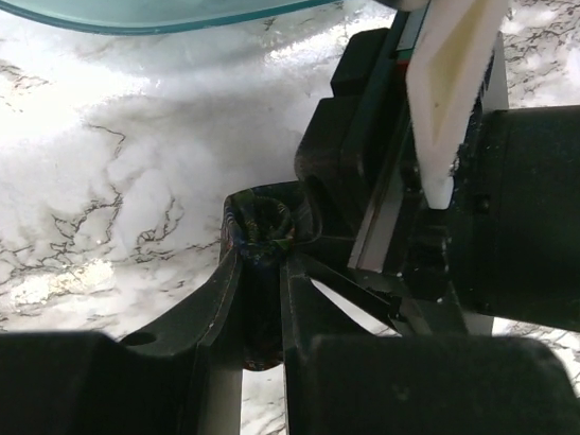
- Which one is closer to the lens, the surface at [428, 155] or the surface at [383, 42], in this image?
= surface at [428, 155]
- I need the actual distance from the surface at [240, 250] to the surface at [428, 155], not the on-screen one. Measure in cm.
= 7.4
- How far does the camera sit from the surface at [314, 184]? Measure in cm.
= 9.6
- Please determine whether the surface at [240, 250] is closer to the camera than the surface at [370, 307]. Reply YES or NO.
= YES.
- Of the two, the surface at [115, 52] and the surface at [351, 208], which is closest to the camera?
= surface at [351, 208]
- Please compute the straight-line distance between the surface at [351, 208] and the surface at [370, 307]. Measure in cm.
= 8.0
